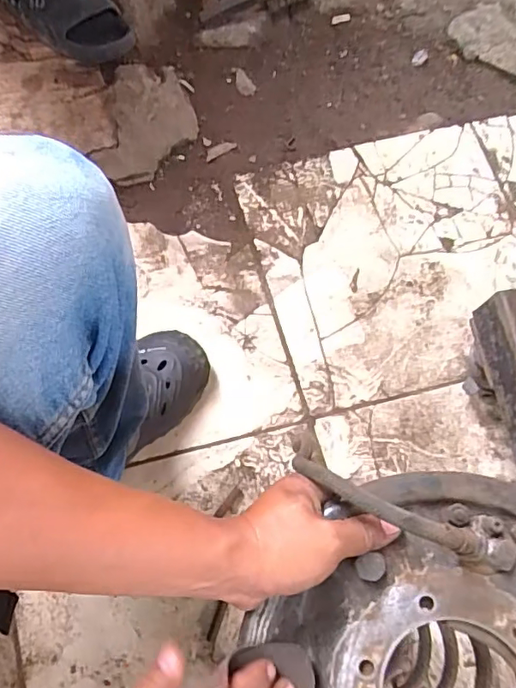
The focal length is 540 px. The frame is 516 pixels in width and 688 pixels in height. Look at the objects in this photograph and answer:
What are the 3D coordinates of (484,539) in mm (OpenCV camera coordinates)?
(144, 127, 360)

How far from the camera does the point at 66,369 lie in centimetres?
29.9

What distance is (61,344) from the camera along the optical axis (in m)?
0.286

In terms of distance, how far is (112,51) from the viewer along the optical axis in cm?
85.2

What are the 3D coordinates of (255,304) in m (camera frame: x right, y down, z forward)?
(-0.008, -0.053, 0.766)

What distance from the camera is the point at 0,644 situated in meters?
0.571

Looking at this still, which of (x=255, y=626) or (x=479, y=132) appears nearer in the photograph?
(x=255, y=626)

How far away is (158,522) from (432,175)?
0.741m

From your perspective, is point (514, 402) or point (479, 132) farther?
point (479, 132)

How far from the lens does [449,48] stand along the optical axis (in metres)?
0.940

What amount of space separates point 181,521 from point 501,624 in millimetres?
217

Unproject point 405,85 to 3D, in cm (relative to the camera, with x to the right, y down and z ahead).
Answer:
(23.3, -41.7, 93.1)

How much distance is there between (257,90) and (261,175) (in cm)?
16.8

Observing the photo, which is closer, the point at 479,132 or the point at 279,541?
the point at 279,541

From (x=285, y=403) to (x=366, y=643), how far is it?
0.387m

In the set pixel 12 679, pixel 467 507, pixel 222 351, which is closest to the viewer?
pixel 467 507

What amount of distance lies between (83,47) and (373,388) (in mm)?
675

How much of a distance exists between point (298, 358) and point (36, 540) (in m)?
0.516

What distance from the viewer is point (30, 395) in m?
0.293

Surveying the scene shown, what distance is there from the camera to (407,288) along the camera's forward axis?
0.797 m

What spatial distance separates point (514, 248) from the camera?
834 mm

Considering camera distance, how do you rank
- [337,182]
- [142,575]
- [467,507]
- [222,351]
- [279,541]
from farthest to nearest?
[337,182], [222,351], [467,507], [279,541], [142,575]

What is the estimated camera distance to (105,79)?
0.860m
